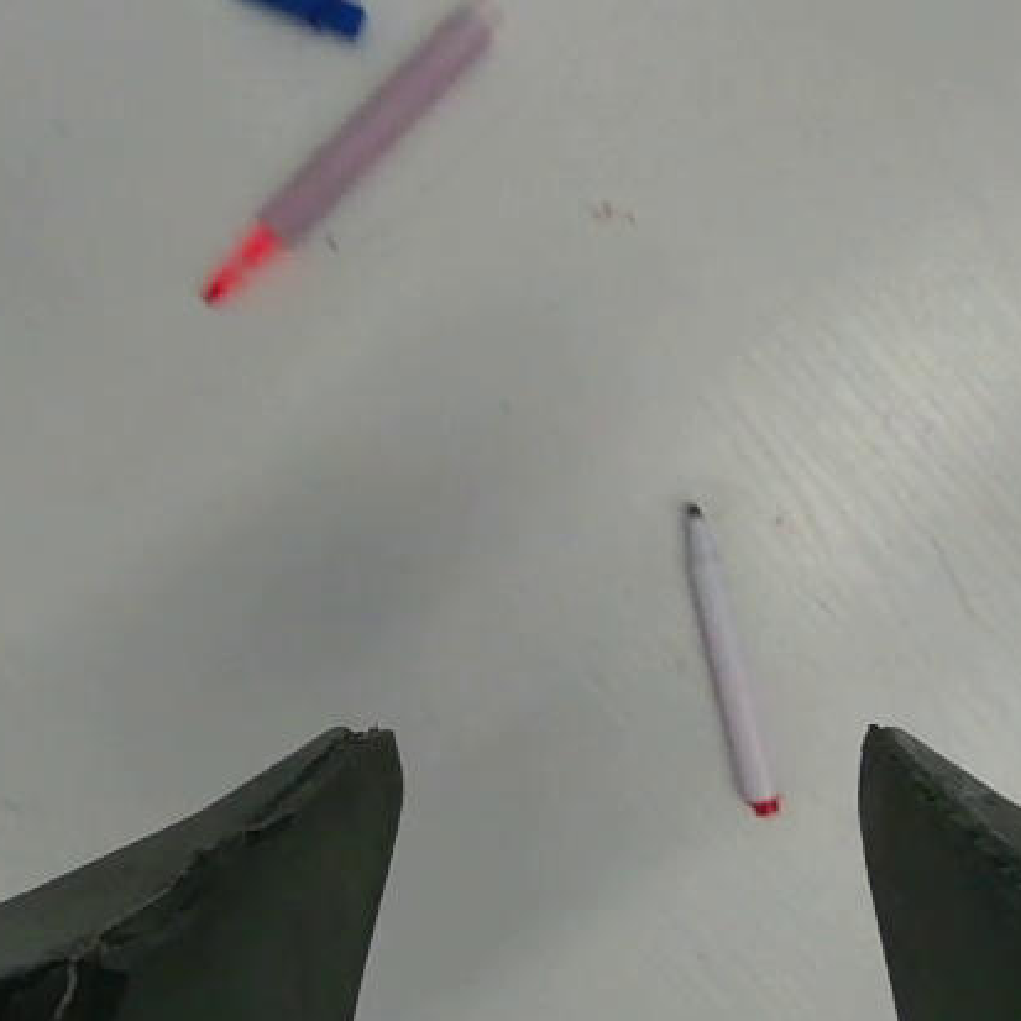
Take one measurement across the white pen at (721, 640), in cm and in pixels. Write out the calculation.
Actual size ≈ 8.6 cm
Edges: (689, 505), (763, 815)
Size in the image = sqrt((763 - 689)^2 + (815 - 505)^2) = 319 px
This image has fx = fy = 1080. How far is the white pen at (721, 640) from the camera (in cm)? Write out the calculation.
Depth = focal length * actual size / size in the image = 1080 * 8.6 / 319 = 29.1 cm
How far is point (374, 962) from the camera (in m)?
0.30
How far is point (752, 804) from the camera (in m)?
0.29
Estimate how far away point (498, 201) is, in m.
0.28
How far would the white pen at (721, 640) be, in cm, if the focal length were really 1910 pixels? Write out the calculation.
Depth = focal length * actual size / size in the image = 1910 * 8.6 / 319 = 51.5 cm
